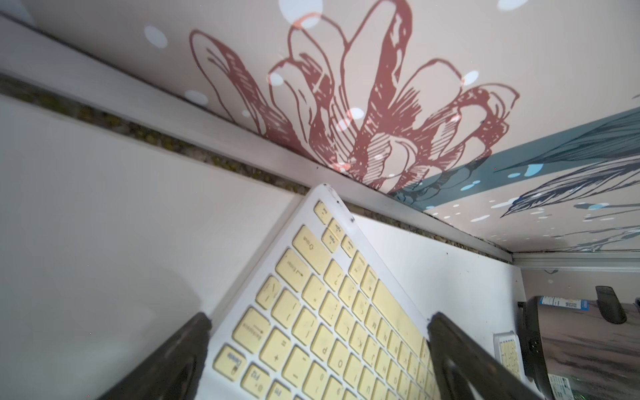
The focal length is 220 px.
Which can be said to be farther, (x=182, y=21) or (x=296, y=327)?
(x=296, y=327)

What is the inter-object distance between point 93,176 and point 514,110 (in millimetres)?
214

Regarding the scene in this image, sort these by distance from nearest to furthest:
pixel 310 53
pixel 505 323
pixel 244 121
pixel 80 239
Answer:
pixel 80 239, pixel 310 53, pixel 244 121, pixel 505 323

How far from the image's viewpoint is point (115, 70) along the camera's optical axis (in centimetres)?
11.1

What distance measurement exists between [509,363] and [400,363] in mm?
347

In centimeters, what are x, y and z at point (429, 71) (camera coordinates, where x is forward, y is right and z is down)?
(11.2, 5.5, -5.8)

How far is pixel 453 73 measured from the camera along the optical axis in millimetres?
113

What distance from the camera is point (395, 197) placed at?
264 mm

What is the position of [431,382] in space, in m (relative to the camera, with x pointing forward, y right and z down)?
(0.201, 0.101, 0.157)

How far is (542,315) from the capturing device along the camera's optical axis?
0.439 meters

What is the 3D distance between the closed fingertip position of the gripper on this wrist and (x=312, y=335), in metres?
0.040

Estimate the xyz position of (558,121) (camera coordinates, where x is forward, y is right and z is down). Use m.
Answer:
(0.148, 0.157, -0.046)

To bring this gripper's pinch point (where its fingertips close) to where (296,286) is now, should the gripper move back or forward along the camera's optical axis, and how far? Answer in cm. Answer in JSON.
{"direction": "forward", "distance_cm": 3.2}

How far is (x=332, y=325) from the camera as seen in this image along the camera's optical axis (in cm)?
13.8

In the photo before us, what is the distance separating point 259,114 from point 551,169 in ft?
0.872

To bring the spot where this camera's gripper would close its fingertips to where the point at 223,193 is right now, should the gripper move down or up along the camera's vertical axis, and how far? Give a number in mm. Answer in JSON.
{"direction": "up", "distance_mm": 52}

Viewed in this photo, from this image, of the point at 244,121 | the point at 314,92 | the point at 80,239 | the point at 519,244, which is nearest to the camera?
the point at 80,239

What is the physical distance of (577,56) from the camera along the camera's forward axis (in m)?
0.104

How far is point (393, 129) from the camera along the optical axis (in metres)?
0.154

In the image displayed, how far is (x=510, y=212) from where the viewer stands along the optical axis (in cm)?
33.2

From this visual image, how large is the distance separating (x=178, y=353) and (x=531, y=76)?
7.54 inches

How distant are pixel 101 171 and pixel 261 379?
0.108 m

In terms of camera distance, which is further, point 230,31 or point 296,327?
point 296,327

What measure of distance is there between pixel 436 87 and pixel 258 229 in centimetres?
12.0

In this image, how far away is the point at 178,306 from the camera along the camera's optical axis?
9.3 cm

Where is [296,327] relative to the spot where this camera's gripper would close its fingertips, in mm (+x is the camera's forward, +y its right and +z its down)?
(27, -12, 17)

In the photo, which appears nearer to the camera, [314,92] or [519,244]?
[314,92]
